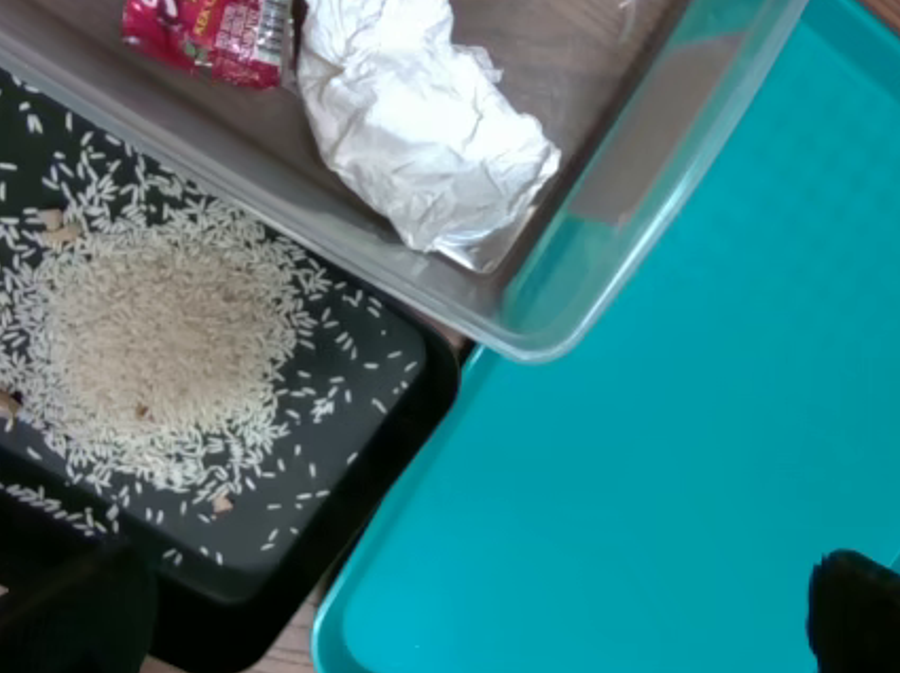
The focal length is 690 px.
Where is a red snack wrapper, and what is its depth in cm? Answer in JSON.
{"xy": [208, 7], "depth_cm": 25.8}
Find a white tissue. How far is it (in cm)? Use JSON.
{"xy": [437, 153], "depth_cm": 25.7}
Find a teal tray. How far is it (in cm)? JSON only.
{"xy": [814, 386], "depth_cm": 36.4}
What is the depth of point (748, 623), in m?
0.394
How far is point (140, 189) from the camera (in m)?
0.282
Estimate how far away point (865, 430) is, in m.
0.377
